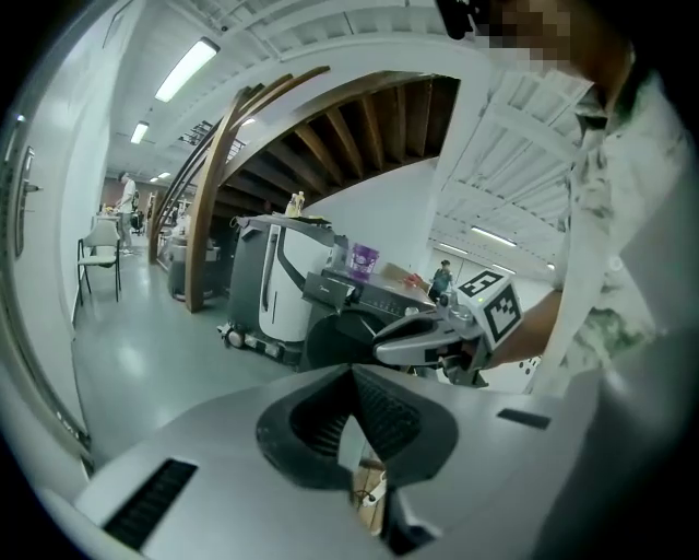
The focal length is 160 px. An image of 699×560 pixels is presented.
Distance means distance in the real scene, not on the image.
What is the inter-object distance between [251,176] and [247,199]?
1.139 feet

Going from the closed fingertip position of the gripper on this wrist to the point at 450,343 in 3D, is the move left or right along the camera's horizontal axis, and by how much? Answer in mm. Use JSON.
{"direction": "right", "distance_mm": 118}

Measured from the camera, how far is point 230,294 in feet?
3.619

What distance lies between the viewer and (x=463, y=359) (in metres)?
0.184

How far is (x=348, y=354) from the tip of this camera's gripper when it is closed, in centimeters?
78.8

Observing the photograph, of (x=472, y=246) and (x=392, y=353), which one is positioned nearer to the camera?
(x=392, y=353)

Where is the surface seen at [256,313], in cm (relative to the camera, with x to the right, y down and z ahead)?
(-67.2, 22.3, 108.8)

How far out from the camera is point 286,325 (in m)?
1.103

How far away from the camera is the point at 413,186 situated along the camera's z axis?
1991 millimetres

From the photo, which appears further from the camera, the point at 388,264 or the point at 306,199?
the point at 306,199

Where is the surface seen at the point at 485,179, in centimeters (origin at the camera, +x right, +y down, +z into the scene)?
(217.0, -163.5, 191.2)

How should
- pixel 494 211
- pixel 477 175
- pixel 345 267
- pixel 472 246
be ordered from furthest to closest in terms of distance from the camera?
pixel 472 246 > pixel 494 211 > pixel 477 175 > pixel 345 267

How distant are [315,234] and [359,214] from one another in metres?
1.348

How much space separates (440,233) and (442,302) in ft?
19.064

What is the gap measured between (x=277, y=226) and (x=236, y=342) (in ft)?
3.264

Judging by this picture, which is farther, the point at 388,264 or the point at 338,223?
the point at 338,223

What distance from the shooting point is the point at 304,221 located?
109.9 centimetres

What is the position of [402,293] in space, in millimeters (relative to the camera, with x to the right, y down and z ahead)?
(253, 53, 757)

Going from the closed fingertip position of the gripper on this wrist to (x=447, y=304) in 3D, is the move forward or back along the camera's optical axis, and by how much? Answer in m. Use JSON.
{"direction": "forward", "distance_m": 0.114}

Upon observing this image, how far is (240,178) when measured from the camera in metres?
1.342

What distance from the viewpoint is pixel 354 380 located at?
97 mm

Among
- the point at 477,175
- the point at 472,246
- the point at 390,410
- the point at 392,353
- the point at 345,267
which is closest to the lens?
the point at 390,410

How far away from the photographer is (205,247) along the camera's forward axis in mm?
1309

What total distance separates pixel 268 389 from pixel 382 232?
2.256 meters

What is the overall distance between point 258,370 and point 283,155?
73.32 inches

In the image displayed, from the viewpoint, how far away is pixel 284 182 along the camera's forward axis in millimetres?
1693

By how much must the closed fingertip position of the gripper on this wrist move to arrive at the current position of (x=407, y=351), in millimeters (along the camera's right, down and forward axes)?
(64, 31, 77)
